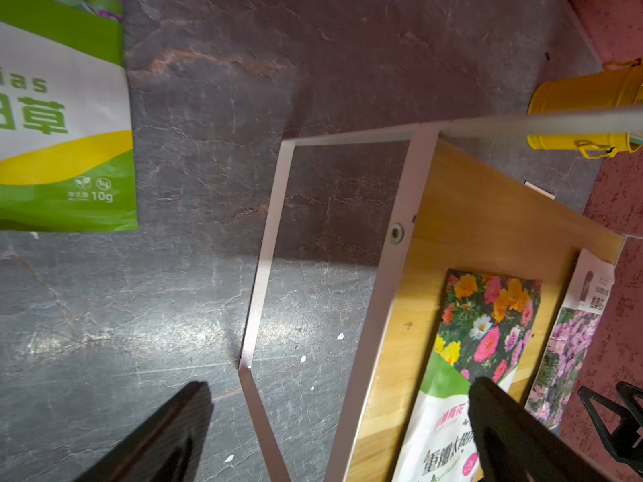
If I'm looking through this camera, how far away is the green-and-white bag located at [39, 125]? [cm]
Somewhere near 15.9 cm.
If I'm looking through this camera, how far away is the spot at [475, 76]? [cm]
Somewhere near 31.4 cm.
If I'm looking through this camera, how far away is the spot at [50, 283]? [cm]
Somewhere near 18.6 cm.
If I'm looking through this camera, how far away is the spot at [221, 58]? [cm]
Somewhere near 19.6 cm.
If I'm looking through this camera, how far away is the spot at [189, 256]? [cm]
Somewhere near 22.0 cm.
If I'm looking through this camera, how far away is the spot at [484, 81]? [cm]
Somewhere near 32.3 cm.
